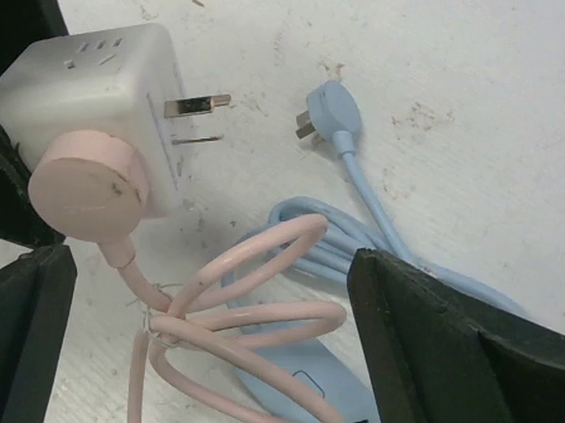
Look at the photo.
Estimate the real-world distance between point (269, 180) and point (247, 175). around 1.5 cm
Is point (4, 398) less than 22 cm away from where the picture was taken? yes
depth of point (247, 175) around 35.7 cm
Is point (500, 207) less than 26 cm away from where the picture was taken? no
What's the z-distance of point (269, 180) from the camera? around 35.5 cm
